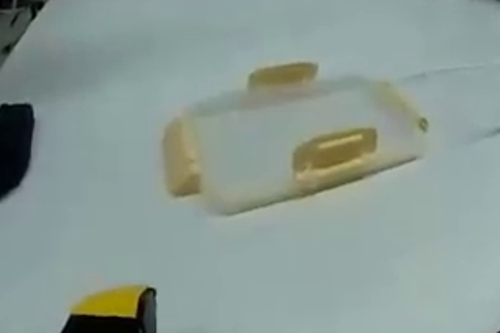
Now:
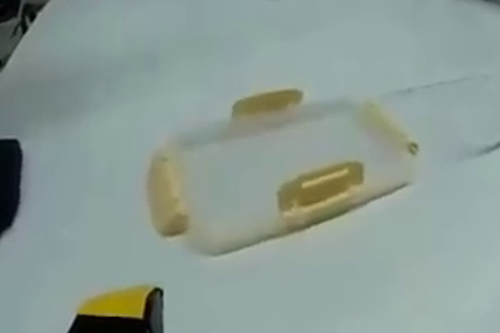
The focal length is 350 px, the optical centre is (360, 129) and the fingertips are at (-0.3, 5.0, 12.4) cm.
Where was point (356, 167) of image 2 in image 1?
[369, 133]
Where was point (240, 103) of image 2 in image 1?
[256, 73]
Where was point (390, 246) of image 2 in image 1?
[401, 213]
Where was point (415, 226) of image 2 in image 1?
[425, 196]
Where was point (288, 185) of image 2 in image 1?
[303, 146]
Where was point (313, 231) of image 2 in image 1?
[325, 195]
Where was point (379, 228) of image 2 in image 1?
[390, 195]
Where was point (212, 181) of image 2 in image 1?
[227, 146]
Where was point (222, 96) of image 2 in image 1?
[237, 74]
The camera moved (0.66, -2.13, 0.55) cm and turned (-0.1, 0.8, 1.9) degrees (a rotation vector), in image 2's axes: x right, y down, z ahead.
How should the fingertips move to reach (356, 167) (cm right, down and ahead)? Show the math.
Match in image 1: (369, 133)
Lens distortion: small
With the camera's turn undone = (369, 133) rotated by (0.1, -0.8, -1.9) degrees = (364, 132)
Parallax in y = 132 - 167 = -35 px
Pixels from centre = 132 - 129 = 3 px
Depth = (focal length * move down - pixels from centre * move ahead) / parallax = (350 * (-2.13) - 3 * 0.55) / (-35) = (-745.5 - 1.65) / (-35) = -747.15 / (-35) = 21.3 cm
Right of the camera = (x - centre x) * depth / focal length = (356 - 360) * 21.3 / 350 = -0.2 cm
Down from the camera = (y - centre y) * depth / focal length = (167 - 129) * 21.3 / 350 = 2.3 cm
Offset = (right, down, depth) - fingertips = (-0.2, 2.3, 21.3) - (-0.3, 5.0, 12.4) = (0.1, -2.7, 8.9) cm
If I closed now, would that point be between the fingertips? no
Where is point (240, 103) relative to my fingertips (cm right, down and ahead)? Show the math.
Match in image 1: (256, 73)
Lens distortion: small
With the camera's turn undone = (256, 73) rotated by (0.1, -0.8, -1.9) degrees = (249, 76)
Parallax in y = 76 - 103 = -27 px
Pixels from centre = 76 - 129 = -53 px
Depth = (focal length * move down - pixels from centre * move ahead) / parallax = (350 * (-2.13) - (-53) * 0.55) / (-27) = (-745.5 - (-29.15)) / (-27) = -716.35 / (-27) = 26.5 cm
Right of the camera: about -9.5 cm
Down from the camera: about -2.1 cm
Offset = (right, down, depth) - fingertips = (-9.5, -2.1, 26.5) - (-0.3, 5.0, 12.4) = (-9.2, -7.1, 14.1) cm
If I closed now, would that point be between the fingertips? no
